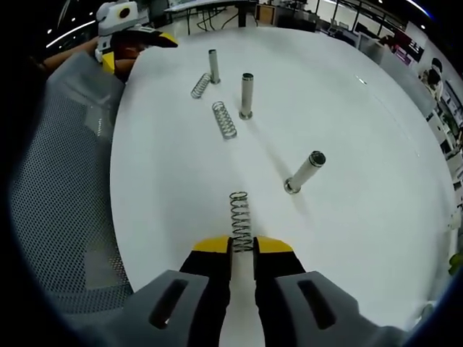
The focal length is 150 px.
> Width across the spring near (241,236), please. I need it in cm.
1.5 centimetres.
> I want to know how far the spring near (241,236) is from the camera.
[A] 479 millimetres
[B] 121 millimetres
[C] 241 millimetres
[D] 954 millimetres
B
